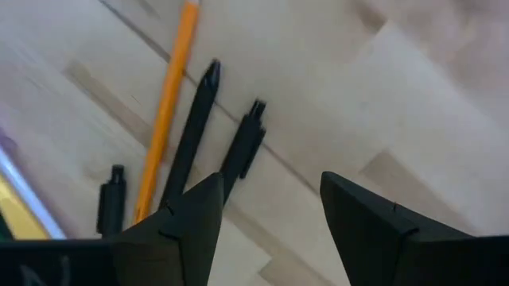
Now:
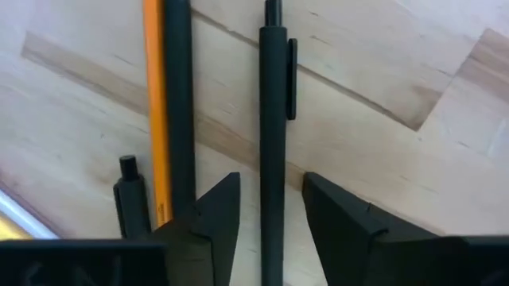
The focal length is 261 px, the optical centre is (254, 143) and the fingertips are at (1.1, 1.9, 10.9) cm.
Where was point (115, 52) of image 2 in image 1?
[131, 92]
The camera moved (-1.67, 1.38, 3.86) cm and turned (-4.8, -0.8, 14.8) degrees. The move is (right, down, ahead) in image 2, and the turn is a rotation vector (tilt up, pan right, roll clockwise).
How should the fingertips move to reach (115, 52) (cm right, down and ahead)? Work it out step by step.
Same point in image 1: (131, 92)
Lens distortion: small
Without the rotation = (131, 92) rotated by (4.8, 0.8, -14.8) degrees = (122, 103)
Shift in y = 103 - 52 = 51 px
Pixels from centre = 103 - 143 = -40 px
Depth = (focal length × move down - pixels from centre × move ahead) / shift = (261 × 1.38 - (-40) × 3.86) / 51 = (360.18 - (-154.4)) / 51 = 514.58 / 51 = 10.1 cm
Right of the camera = (x - centre x) × depth / focal length = (115 - 254) × 10.1 / 261 = -5.4 cm
Down from the camera = (y - centre y) × depth / focal length = (52 - 143) × 10.1 / 261 = -3.5 cm
From the fingertips = (right, down, depth) - fingertips = (-5.4, -3.5, 10.1) - (1.1, 1.9, 10.9) = (-6.5, -5.4, -0.8) cm
If I closed now, would that point be between the fingertips? no
